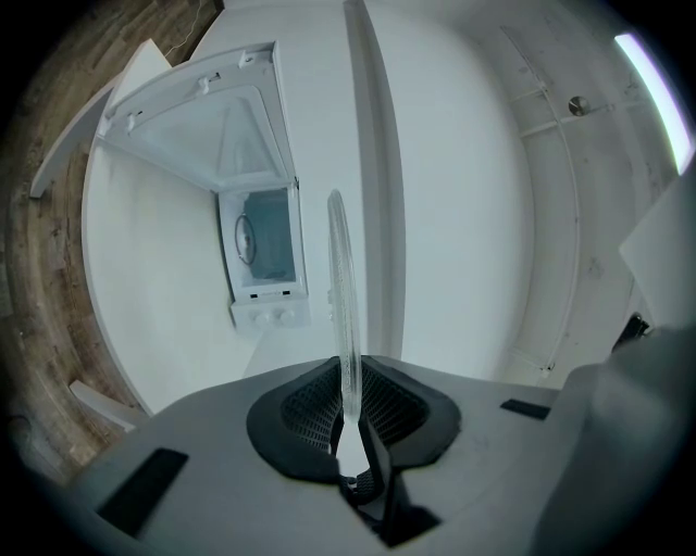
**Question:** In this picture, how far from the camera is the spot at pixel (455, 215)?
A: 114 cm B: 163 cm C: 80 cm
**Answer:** C: 80 cm

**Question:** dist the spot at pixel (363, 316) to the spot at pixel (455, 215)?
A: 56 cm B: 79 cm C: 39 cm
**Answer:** B: 79 cm

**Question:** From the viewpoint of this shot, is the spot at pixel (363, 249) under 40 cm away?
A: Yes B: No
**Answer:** B: No

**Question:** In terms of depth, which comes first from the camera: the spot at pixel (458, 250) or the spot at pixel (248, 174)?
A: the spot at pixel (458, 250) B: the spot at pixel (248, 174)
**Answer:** B: the spot at pixel (248, 174)

